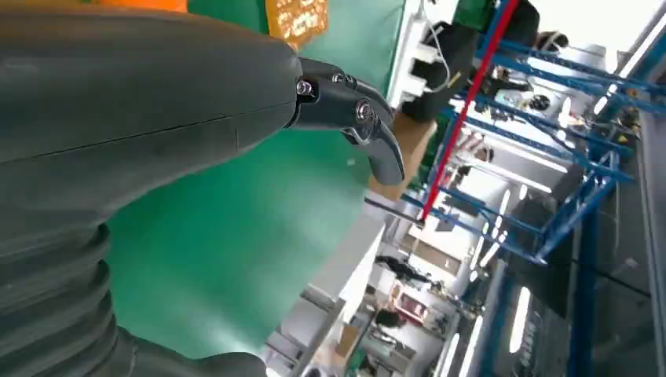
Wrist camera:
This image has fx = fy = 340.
Pixel (192,182) — depth, in inches?
Answer:
~15.2 inches
Is pixel (235,17) out past 8 inches from the camera? Write 1 for yes and 0 for no.
Answer:
1
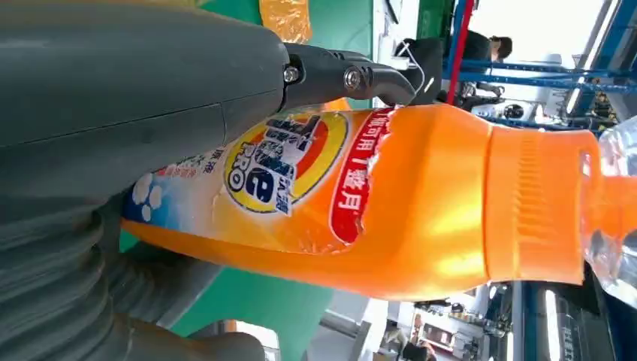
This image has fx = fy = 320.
Pixel (243,295) — depth, in inches?
Answer:
~19.9 inches
Is pixel (261,17) out past 9.2 inches from the camera? Write 1 for yes and 0 for no.
Answer:
1
